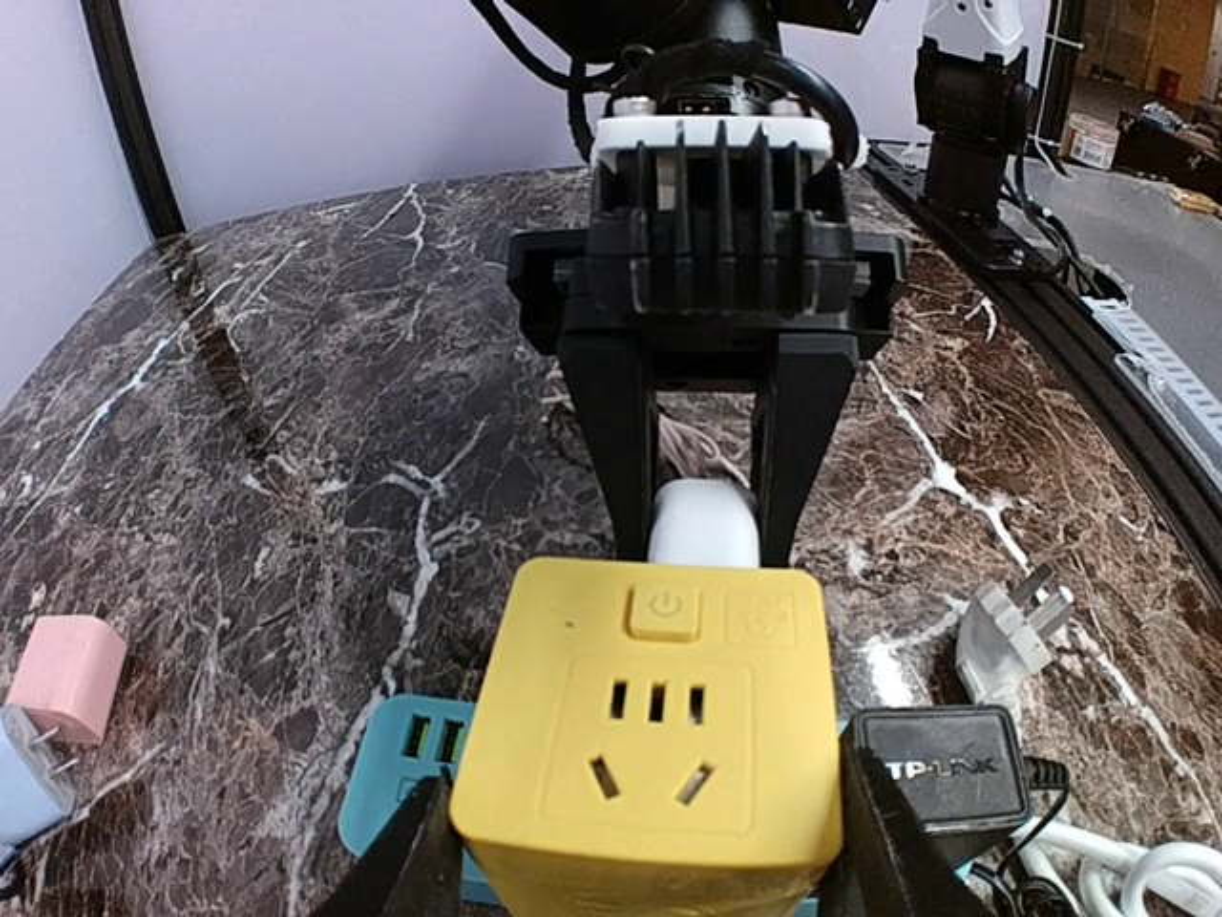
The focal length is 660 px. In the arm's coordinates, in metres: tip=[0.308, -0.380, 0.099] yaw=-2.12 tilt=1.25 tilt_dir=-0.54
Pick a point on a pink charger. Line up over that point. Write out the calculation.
Pink charger: pixel (69, 667)
Spot straight below the gripper: (611, 808)
Gap right in the image ≈ -0.196 m
Gap up in the image ≈ 0.048 m
Image right, in the arm's axes = (cos(yaw), sin(yaw)) = (cos(-2.12), sin(-2.12)) = (-0.522, -0.853)
Image up, in the arm's axes = (-sin(yaw), cos(yaw)) = (0.853, -0.522)
Move = gap right * image right + gap up * image up = -0.196 * (-0.522, -0.853) + 0.048 * (0.853, -0.522) = (0.143, 0.142) m
Target = tip + move = (0.308, -0.380) + (0.143, 0.142) = (0.451, -0.238) m
Distance to move = sqrt(0.143^2 + 0.142^2) = 0.202 m
Lined up before the move (within 0.02 m)? 0.202 >= 0.02, so no
